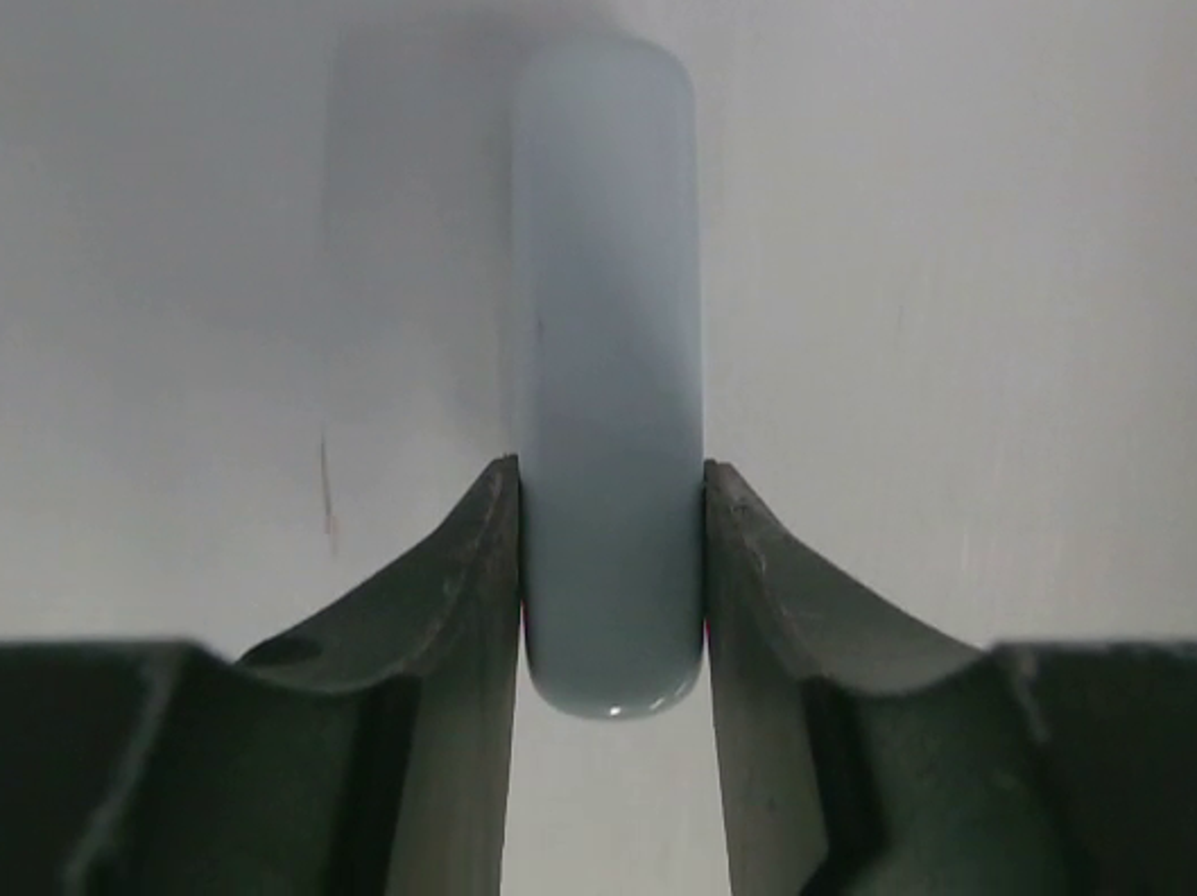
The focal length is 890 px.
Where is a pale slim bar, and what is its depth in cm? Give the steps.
Position in the image: (607, 218)
Edges: (513, 379), (701, 376)
Span in pixels = √((701 − 513)² + (379 − 376)²) = 188 px
Physical span ≈ 2.9 cm
Distance from the camera = focal length × physical span ÷ span in pixels = 890 × 2.9 ÷ 188 = 13.7 cm
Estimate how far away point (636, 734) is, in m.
0.208
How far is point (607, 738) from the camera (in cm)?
20.8
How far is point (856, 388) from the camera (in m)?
0.184
